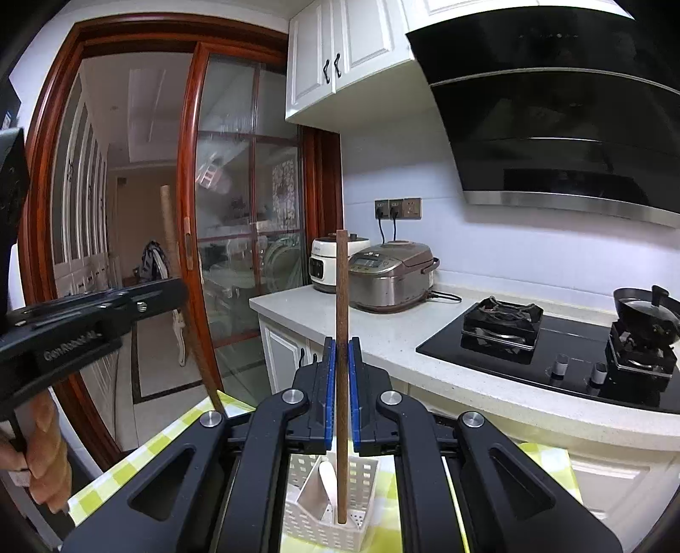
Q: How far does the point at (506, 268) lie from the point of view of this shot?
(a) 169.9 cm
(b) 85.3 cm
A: (b)
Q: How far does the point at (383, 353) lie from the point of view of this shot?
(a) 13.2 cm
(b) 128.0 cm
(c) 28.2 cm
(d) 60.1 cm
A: (d)
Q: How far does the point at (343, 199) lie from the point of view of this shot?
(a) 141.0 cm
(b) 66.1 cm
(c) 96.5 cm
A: (a)
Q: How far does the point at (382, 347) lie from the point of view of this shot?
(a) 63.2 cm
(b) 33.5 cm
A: (a)
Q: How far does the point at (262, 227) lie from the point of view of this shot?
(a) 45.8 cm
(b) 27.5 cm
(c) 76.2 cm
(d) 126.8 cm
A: (d)
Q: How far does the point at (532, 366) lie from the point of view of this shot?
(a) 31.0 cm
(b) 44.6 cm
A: (b)
